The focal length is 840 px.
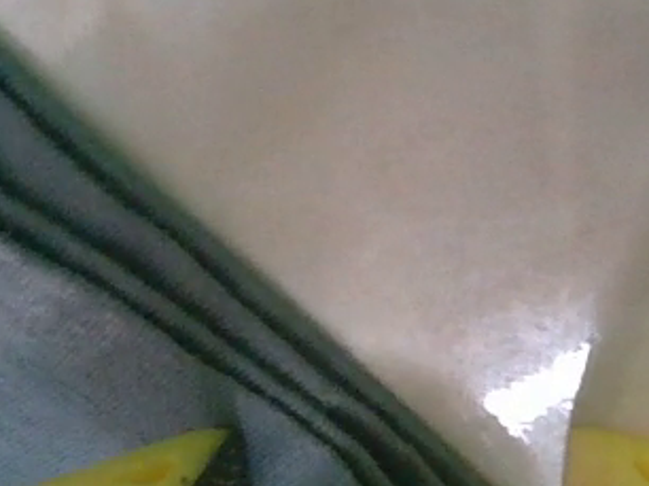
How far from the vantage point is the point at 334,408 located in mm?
90

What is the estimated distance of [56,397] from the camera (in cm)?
9.8

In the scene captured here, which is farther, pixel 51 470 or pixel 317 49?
pixel 51 470

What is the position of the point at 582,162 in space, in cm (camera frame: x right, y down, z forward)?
(2.4, -0.7, 7.5)

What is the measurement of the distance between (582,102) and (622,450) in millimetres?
35

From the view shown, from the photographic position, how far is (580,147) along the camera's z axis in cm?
7.4

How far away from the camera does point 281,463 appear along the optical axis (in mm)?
94

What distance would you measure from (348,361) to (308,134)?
2.6cm

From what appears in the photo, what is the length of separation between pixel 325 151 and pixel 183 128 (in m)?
0.015

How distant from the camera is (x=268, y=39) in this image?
77 millimetres

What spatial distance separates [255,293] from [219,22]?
2.9 cm

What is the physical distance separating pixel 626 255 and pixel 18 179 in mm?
61

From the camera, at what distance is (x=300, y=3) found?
0.074 m

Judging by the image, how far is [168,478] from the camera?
83mm

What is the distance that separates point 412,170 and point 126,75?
0.030 meters

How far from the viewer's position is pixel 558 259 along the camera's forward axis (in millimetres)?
81

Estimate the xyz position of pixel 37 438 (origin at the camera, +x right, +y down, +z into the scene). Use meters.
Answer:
(-0.033, 0.022, 0.103)

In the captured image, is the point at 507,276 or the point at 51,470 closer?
the point at 507,276

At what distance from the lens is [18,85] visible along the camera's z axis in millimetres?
83

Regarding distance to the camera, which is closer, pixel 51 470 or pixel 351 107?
pixel 351 107

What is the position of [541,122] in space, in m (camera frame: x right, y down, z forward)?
(0.020, -0.011, 0.074)
